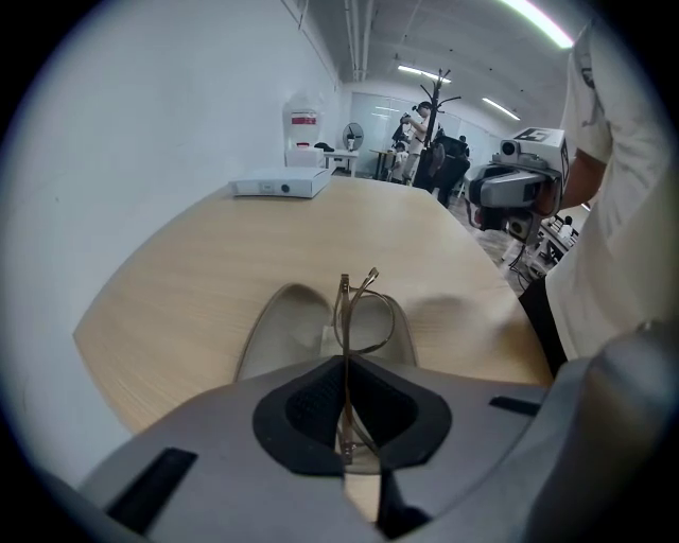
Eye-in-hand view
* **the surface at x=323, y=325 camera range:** 17 cm.
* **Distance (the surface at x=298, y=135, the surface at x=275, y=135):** 23 cm.
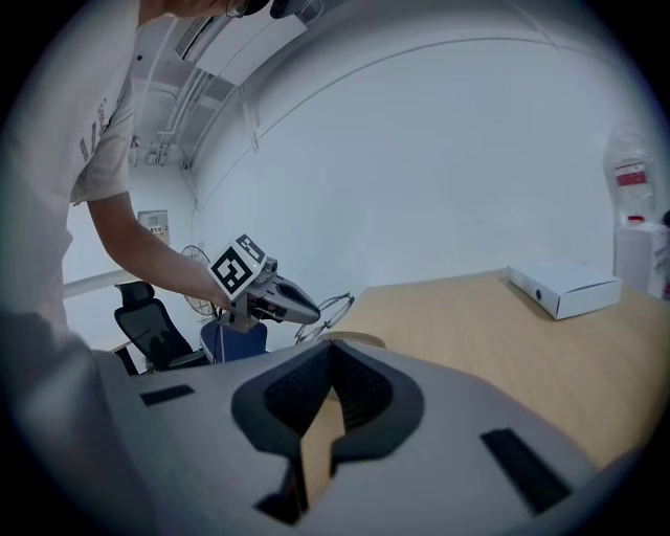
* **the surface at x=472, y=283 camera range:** 51 cm.
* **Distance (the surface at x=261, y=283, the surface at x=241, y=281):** 3 cm.
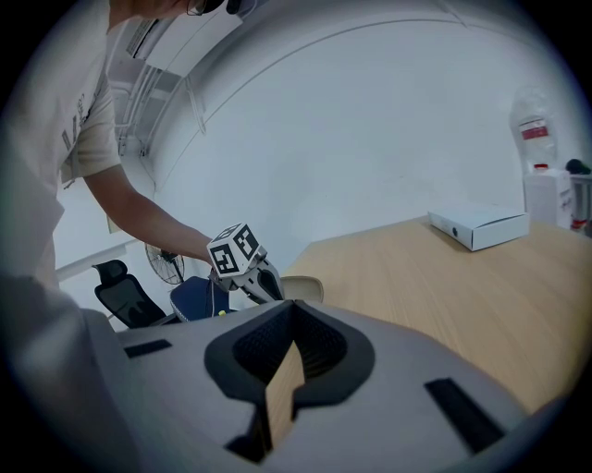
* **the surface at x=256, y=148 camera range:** 87 cm.
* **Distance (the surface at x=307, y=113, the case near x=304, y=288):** 94 cm.
